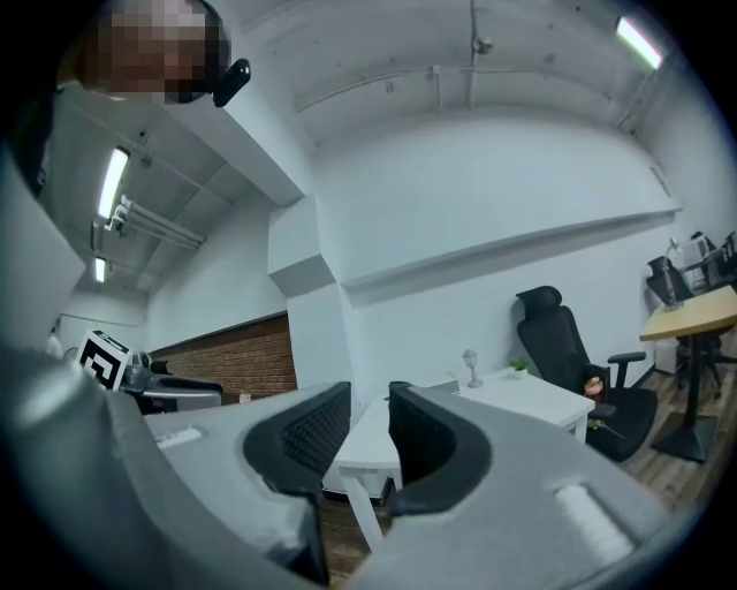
Query: Depth-wise, which is further back, the spot at (237,219) or the spot at (369,166)?
A) the spot at (369,166) B) the spot at (237,219)
Result: B
Query: depth of the spot at (415,292)
A) 0.53m B) 2.32m C) 1.11m
Result: C
Query: distance from camera to the spot at (486,239)?
A) 0.89m B) 0.42m C) 1.90m
Result: A
Query: The spot at (468,157) is less than 0.5m from camera, true?
A) Yes B) No
Result: B
Query: What's the z-distance of the spot at (366,158) from the camera?
A) 1.25m B) 0.41m C) 0.23m D) 0.72m
Result: A
Query: Estimate the camera's range to the spot at (226,289).
A) 2.37m B) 1.51m
Result: B
